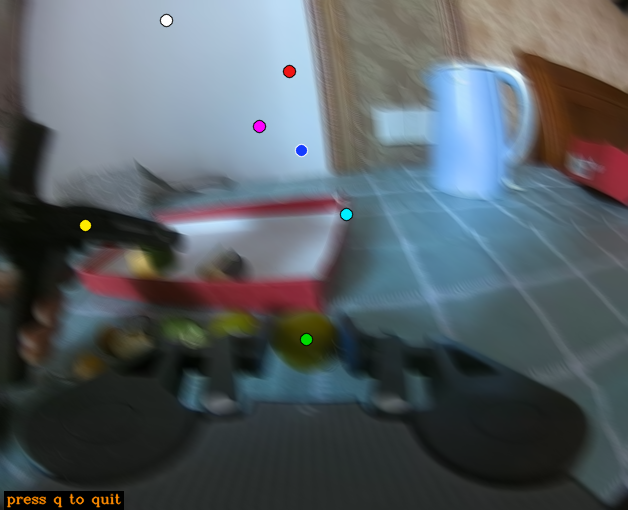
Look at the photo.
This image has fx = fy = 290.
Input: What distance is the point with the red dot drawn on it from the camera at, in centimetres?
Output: 71.5 centimeters from the camera.
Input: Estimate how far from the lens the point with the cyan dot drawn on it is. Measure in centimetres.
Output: Looks like 33.8 centimeters.
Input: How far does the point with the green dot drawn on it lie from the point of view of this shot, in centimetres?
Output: 12.5 centimeters.
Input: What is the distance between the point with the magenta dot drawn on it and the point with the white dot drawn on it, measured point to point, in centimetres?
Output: approx 50.1 centimeters
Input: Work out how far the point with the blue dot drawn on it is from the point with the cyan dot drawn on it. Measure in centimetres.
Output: 53.4 centimeters or so.
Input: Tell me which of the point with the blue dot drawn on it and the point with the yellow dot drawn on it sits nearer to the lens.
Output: Closer: the point with the yellow dot drawn on it
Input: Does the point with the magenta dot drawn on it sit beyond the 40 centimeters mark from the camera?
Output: Yes.
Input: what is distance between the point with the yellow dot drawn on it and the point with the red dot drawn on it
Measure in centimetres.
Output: Roughly 75.0 centimeters in a straight line.
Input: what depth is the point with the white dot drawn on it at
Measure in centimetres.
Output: Depth: 63.3 centimeters.
